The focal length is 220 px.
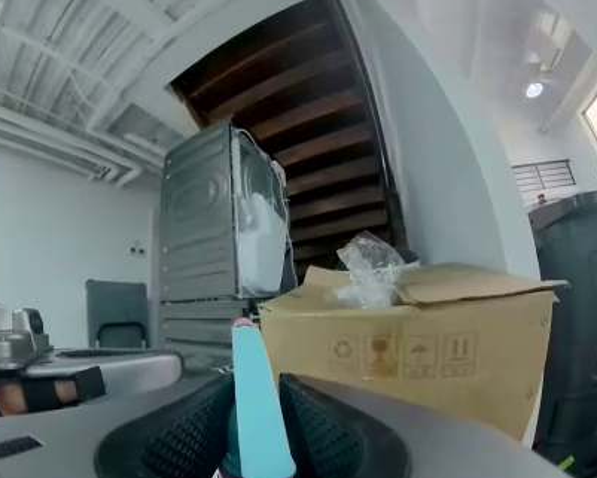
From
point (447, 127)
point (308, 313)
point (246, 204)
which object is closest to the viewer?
point (308, 313)

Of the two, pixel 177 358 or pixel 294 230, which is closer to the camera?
pixel 177 358

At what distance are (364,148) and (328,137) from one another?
0.297 m

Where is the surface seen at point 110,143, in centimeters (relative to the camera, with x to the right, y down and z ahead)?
(-170.2, -94.6, 160.4)

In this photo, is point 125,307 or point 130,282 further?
point 130,282

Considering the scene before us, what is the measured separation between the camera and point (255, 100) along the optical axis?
1.499m

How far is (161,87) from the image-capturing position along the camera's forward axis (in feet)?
4.154

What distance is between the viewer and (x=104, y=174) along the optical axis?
1797 millimetres

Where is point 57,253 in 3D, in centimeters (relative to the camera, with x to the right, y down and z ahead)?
(-213.2, 7.7, 133.3)

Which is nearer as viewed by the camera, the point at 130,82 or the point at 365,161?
the point at 130,82

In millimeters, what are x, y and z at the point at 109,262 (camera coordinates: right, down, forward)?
(-1897, 206, 1787)

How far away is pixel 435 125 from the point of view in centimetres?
78.5

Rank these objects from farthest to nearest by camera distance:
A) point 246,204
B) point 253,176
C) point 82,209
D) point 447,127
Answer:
point 82,209 > point 253,176 > point 246,204 > point 447,127

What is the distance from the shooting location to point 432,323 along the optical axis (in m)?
0.299

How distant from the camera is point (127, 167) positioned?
71.22 inches

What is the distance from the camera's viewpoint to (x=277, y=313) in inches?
16.15

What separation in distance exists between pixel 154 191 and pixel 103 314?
1.629 m

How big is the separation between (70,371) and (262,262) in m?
0.809

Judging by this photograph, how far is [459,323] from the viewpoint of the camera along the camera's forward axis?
0.284 meters

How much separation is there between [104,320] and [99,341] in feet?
0.630

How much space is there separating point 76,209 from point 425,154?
2.802m

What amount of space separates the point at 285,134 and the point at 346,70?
0.644 metres

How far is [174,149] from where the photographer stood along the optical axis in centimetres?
105.5
